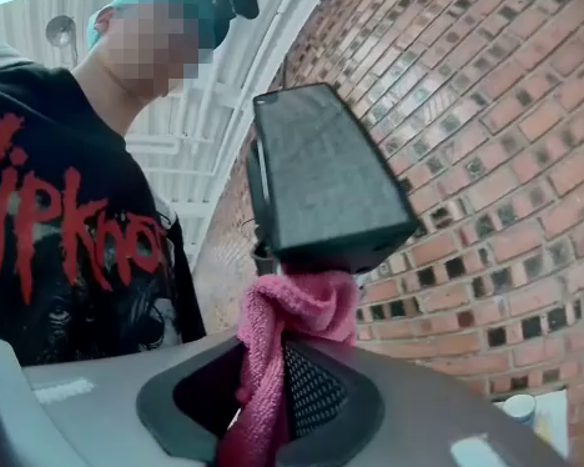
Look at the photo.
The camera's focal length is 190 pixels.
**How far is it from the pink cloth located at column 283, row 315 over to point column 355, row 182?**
7.9cm

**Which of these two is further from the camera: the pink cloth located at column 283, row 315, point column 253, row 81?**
point column 253, row 81

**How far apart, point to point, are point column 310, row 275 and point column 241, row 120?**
209.8cm

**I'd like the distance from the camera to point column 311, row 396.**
7.0cm

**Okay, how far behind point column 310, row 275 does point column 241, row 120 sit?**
164.1cm

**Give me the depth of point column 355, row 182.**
8.9cm

